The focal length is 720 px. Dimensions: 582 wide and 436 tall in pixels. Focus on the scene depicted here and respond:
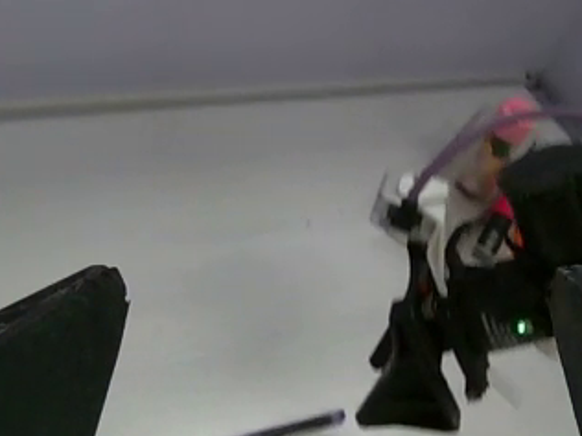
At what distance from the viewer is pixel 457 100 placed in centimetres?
99.2

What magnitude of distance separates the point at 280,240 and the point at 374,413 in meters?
0.269

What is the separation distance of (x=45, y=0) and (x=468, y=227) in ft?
1.636

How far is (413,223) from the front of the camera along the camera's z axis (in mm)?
449

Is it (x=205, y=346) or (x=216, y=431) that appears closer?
(x=216, y=431)

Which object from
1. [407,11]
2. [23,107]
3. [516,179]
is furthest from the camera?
[407,11]

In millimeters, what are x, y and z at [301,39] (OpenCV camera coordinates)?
(14, -221, 889)

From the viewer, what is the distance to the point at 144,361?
0.613 m

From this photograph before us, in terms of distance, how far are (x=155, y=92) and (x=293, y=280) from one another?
0.303 meters

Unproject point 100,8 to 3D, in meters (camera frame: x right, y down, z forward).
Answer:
(-0.194, -0.216, 0.756)

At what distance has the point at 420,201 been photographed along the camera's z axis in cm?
44.9

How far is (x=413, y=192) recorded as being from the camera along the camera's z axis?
1.484 feet

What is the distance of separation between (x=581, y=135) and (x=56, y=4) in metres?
0.740

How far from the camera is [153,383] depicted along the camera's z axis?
1.975 ft

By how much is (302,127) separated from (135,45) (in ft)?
0.693

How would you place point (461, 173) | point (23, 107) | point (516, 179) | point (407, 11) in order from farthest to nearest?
point (407, 11) > point (461, 173) > point (23, 107) > point (516, 179)

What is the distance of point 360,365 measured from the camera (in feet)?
2.157

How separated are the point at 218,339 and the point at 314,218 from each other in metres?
0.188

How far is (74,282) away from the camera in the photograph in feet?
0.448

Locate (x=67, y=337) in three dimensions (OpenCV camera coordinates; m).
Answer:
(-0.038, 0.020, 0.127)

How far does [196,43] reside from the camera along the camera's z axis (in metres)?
0.834

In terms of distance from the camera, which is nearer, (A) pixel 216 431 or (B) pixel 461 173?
(A) pixel 216 431

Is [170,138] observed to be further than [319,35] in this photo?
No
